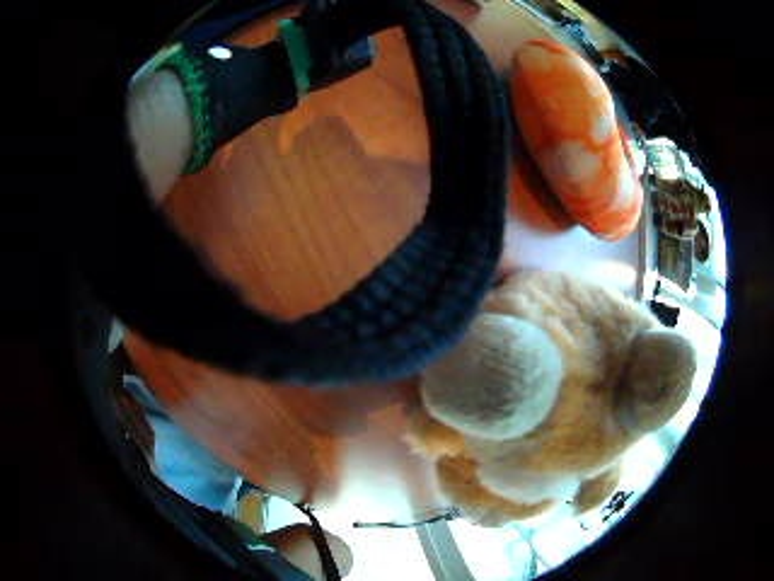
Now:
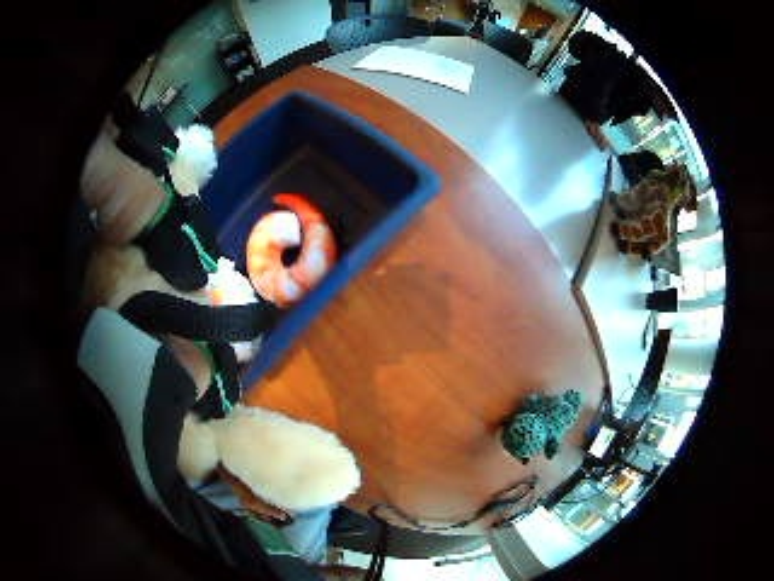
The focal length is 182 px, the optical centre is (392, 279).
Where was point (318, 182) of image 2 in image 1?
out of view
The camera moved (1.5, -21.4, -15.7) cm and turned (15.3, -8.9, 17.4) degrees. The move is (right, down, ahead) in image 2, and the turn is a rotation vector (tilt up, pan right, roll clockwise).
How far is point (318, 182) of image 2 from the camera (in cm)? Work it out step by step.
Same point in image 1: out of view, so can't triangulate
Depth ≈ 22.1 cm
